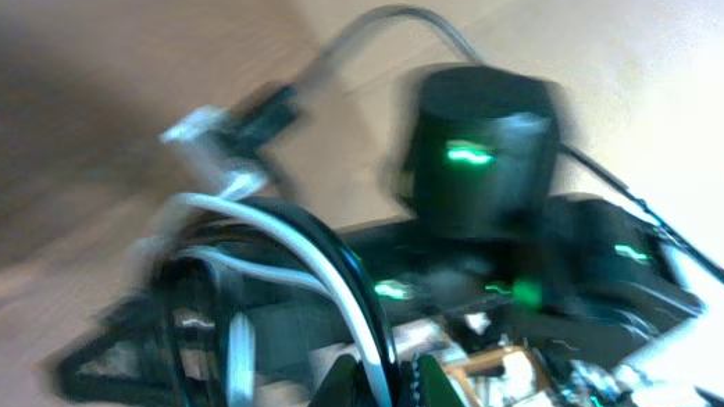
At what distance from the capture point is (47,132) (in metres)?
0.34

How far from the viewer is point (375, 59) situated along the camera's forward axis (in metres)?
0.83

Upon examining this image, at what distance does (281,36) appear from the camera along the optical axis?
0.64 m

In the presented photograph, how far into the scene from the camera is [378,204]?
2.340ft

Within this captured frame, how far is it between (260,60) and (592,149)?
561 mm

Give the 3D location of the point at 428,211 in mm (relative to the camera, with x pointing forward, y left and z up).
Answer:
(181, -27, -3)

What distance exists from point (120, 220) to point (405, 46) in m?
0.59

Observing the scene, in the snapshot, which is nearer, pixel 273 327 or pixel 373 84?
pixel 273 327

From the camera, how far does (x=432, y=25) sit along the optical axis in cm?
77.0

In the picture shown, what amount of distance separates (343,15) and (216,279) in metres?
0.74

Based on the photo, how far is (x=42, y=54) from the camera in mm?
351

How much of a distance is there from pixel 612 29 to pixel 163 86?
0.64 meters

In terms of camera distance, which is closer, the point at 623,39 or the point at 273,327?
the point at 273,327

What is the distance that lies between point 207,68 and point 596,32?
57.3 centimetres

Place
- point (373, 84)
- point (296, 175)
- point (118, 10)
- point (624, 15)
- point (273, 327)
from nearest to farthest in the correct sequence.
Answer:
point (273, 327) → point (118, 10) → point (296, 175) → point (624, 15) → point (373, 84)

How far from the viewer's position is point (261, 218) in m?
0.11

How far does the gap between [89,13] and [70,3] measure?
0.048ft

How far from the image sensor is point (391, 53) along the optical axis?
0.82 m

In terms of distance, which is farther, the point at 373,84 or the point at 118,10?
the point at 373,84

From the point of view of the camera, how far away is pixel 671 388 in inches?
7.61

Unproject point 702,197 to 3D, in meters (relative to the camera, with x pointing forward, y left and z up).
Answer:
(0.731, -0.582, 0.010)

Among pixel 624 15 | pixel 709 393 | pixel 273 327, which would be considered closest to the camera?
pixel 273 327

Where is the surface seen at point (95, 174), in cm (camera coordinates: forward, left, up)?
(35.3, 20.1, 2.2)
